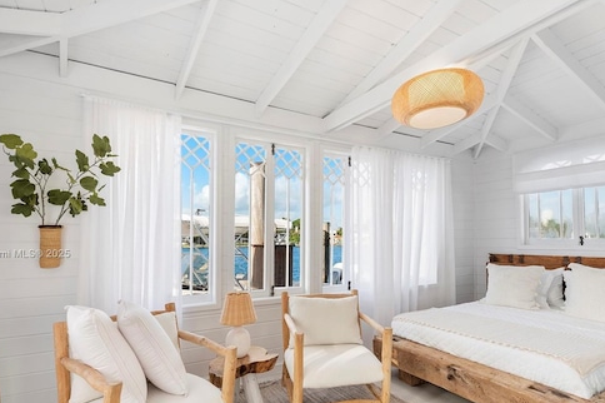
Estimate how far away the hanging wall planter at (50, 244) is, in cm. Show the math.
Edge pixels: (50, 225), (50, 268)
Real size ≈ 28.9 cm
Apparent size = 268 - 225 = 43 px
Focal length ≈ 360 px
Distance = focal length × real size / apparent size = 360 × 28.9 / 43 = 242.0 cm
